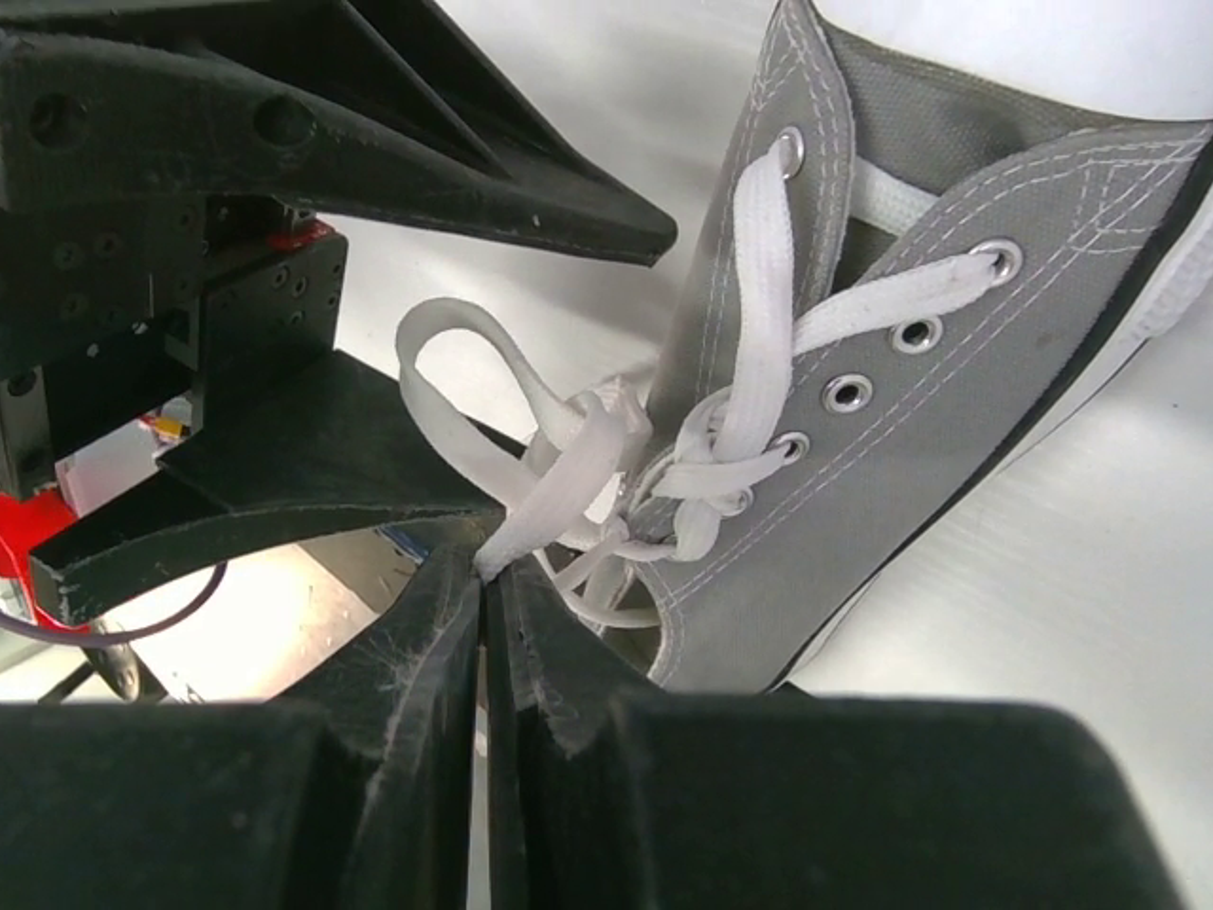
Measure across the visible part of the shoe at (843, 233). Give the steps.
Real size ≈ 8.7 cm
Endpoints: (740, 120), (1032, 440)
Size in pixels = √((1032 − 740)² + (440 − 120)²) = 433 px
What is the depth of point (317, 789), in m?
0.043
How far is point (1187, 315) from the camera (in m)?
0.155
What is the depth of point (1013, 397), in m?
0.155
